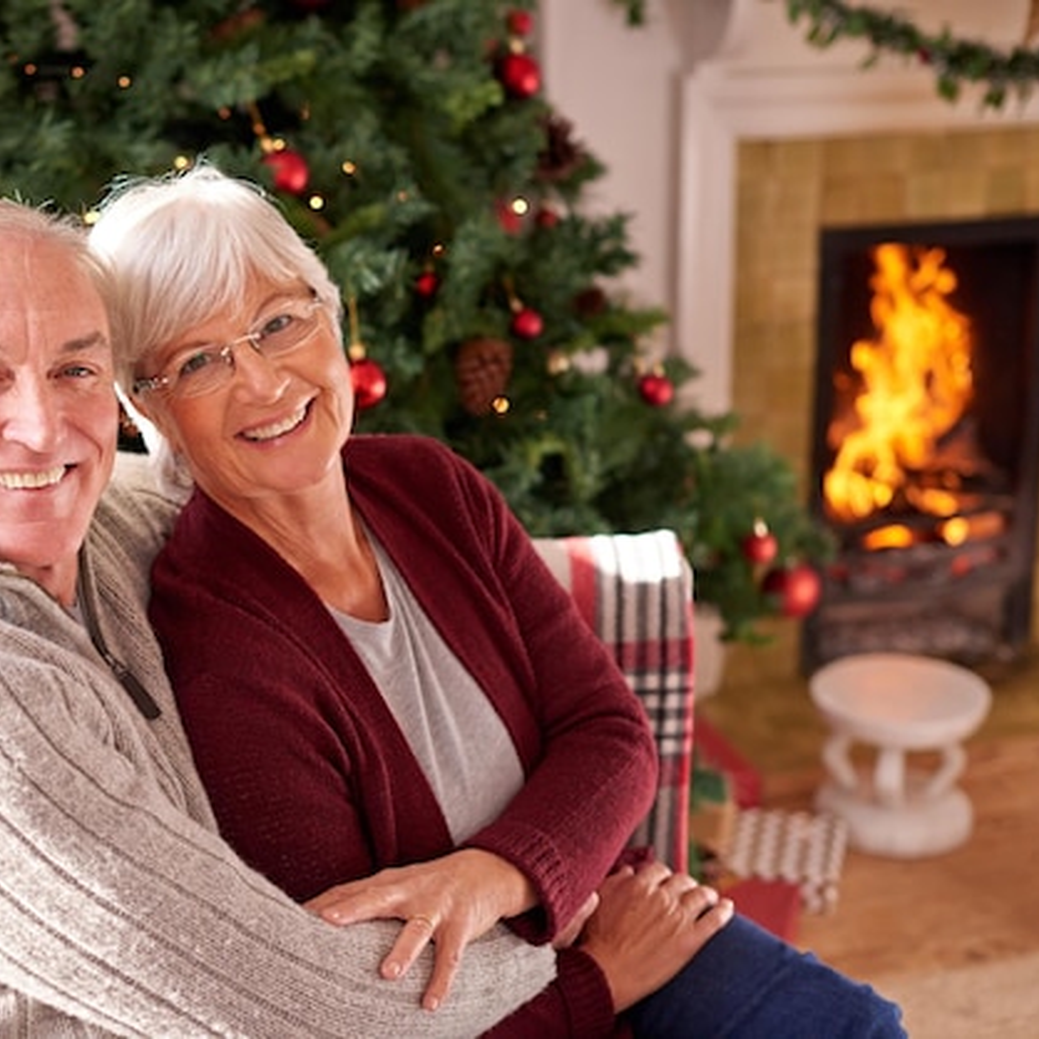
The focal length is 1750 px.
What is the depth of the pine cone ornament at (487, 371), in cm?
230.3
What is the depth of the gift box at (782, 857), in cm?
293.2
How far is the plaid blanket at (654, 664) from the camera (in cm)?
182.9
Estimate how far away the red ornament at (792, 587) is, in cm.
265.8
